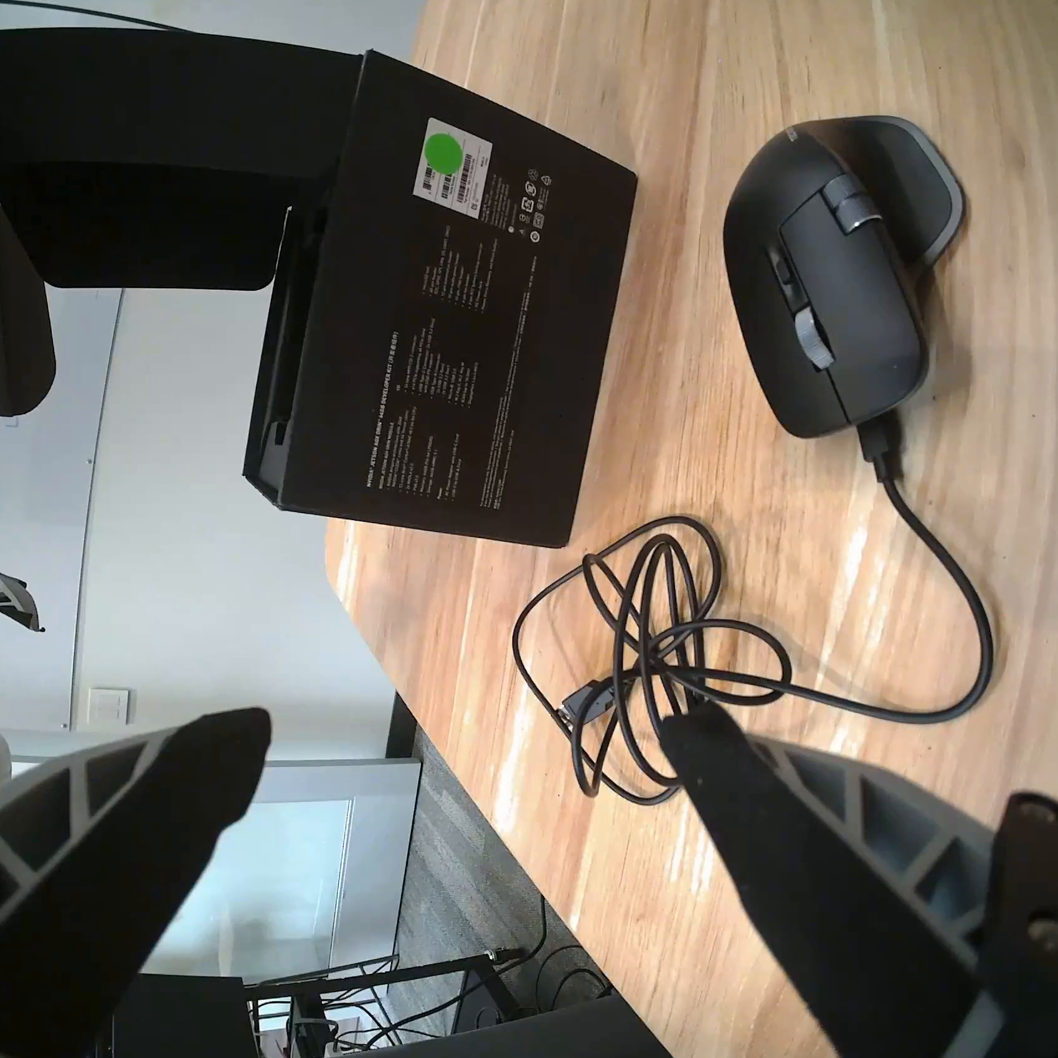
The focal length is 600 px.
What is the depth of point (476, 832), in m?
1.884
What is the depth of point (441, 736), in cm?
44.5
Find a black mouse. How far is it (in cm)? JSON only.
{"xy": [843, 207], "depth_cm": 15.4}
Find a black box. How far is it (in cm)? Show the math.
Position in the image: (444, 301)
Opposite edges: (399, 524), (482, 97)
Apparent span = √((482 - 399)² + (524 - 97)²) = 435 px
Real span ≈ 20.7 cm
Depth = focal length · real span / apparent span = 600 · 20.7 / 435 = 28.6 cm
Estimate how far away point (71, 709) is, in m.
1.870
